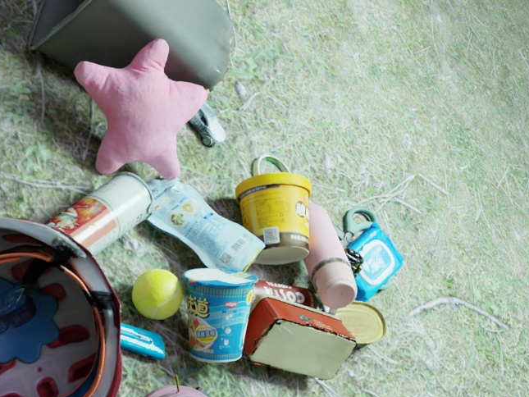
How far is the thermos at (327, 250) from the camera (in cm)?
119.0
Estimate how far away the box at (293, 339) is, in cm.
108.8
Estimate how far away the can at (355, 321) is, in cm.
122.9
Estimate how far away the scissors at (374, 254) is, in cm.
137.8
